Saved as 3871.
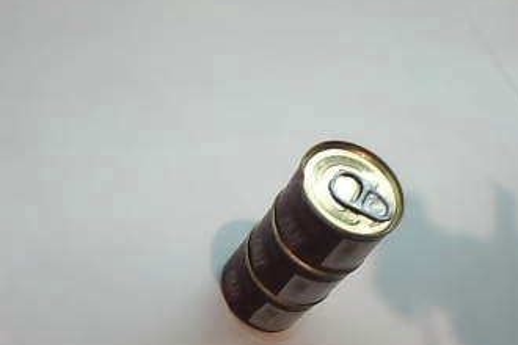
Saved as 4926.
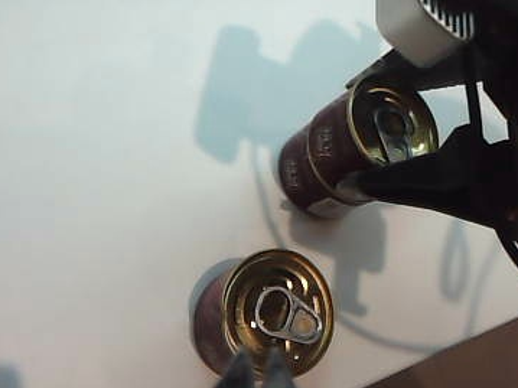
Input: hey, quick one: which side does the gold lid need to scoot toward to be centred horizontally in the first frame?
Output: left
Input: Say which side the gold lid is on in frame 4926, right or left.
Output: right
